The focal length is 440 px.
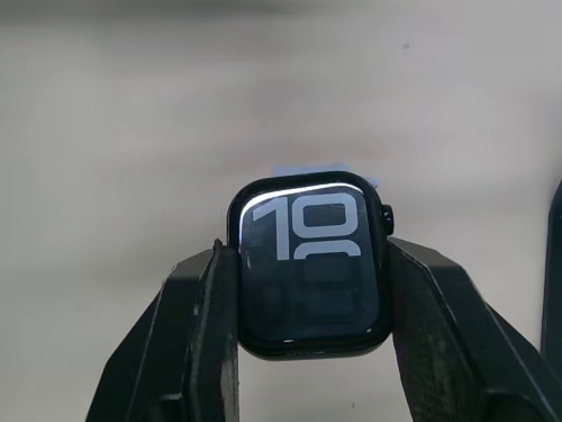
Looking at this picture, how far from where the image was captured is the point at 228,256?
92 millimetres

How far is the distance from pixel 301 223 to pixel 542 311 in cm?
15.1

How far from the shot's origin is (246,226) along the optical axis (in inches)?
3.87

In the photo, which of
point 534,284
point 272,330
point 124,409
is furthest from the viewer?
point 534,284

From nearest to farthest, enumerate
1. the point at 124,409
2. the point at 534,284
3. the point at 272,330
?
the point at 124,409 → the point at 272,330 → the point at 534,284

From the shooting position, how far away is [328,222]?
0.097 meters

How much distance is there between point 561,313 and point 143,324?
191mm

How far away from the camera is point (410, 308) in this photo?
0.081 m

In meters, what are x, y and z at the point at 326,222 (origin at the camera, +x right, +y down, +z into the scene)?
(0.010, 0.002, 0.097)

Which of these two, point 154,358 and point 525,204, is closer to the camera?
point 154,358

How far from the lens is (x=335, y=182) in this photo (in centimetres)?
10.1

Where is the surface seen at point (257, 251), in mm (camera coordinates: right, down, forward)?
(-5, 9, 95)

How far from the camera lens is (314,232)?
0.096 m

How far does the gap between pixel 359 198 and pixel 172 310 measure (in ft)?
0.161

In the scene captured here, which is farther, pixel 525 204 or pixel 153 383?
pixel 525 204

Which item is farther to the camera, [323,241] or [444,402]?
[323,241]

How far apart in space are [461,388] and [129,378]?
4.5 cm

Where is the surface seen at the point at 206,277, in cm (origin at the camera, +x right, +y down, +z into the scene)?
(-1.4, 1.2, 8.1)

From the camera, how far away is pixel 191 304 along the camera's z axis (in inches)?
2.73

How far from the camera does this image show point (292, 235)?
0.096 meters

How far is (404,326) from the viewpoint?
86mm

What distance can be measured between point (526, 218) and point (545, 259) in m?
0.021
